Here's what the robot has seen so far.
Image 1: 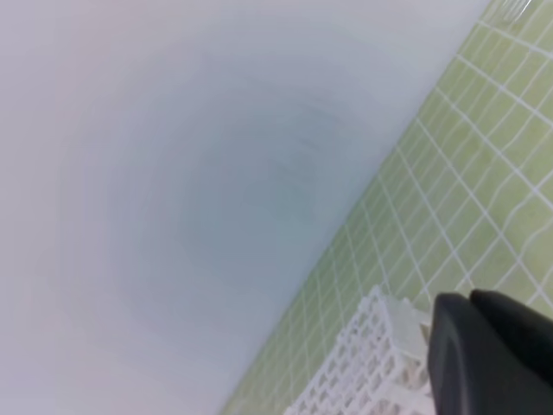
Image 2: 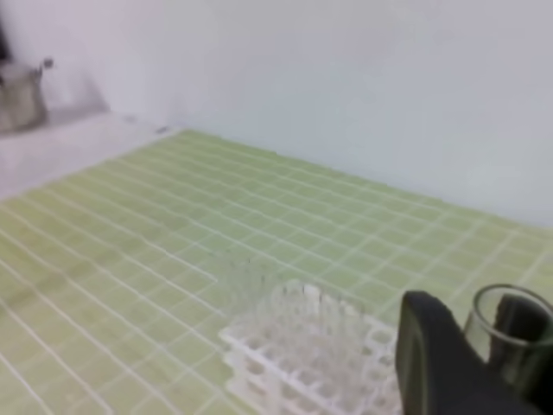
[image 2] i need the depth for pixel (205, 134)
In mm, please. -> Approximately 1137mm.
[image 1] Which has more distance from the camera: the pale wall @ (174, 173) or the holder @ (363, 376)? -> The pale wall.
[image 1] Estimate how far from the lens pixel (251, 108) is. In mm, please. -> Approximately 755mm.
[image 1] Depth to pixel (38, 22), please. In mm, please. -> Approximately 692mm.
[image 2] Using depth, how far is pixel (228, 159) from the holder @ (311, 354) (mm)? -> Approximately 627mm.
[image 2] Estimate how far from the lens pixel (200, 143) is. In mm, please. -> Approximately 1090mm.
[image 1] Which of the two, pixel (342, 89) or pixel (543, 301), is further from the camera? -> Pixel (342, 89).
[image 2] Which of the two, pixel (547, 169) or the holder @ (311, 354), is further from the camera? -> Pixel (547, 169).
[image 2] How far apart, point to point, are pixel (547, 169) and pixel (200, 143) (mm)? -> Approximately 655mm.
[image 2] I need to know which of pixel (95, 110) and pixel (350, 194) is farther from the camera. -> Pixel (95, 110).
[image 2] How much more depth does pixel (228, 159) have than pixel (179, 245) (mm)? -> Approximately 272mm.
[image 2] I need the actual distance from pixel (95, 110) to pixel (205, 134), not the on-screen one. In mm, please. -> Approximately 401mm.
